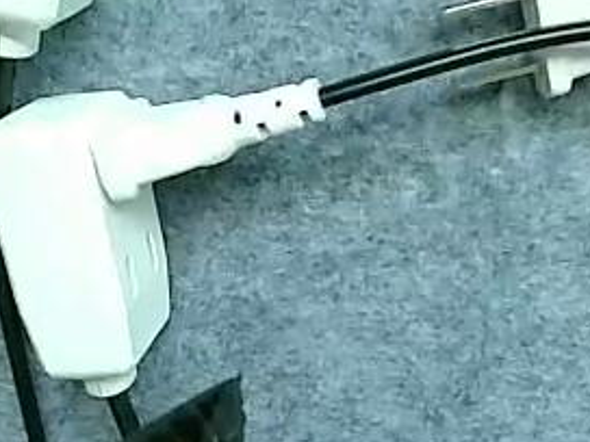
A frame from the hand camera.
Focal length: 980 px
If I'm looking through this camera, how far away is the loose plug at pixel 573,5, in millimetres? Number only.
165

how far pixel 441,7 from the loose plug at pixel 573,5
In millimetres, please. Number only.
25

Check whether the distance from the camera to pixel 441,7 is below 80 millimeters. Return a boolean.
False

